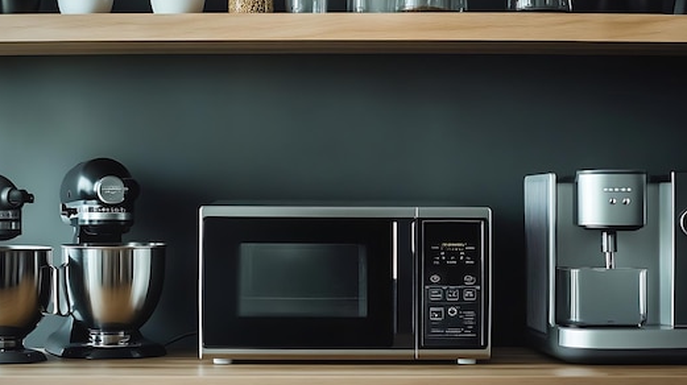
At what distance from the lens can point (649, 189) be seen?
2.20 metres

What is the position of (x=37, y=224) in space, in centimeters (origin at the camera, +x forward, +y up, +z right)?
(244, -7, -68)

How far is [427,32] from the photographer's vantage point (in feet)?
6.96

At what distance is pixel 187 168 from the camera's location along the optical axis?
246cm

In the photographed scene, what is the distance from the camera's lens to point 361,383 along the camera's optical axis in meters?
1.99

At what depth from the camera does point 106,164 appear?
217 cm

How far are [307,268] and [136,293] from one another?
1.11 feet

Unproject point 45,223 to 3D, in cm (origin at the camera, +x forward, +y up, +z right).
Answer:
(244, -7, -66)

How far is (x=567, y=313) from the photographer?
2.16 m

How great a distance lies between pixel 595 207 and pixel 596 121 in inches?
16.7

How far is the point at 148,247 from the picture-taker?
2.15 metres

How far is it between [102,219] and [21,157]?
1.33 feet

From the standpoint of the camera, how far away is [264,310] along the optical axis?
213 centimetres

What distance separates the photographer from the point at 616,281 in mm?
2139

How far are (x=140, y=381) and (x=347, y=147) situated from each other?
763 mm

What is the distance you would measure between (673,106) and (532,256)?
0.51 meters

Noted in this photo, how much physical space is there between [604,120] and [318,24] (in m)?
0.75

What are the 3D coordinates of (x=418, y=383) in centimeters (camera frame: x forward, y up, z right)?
(200, -35, 14)
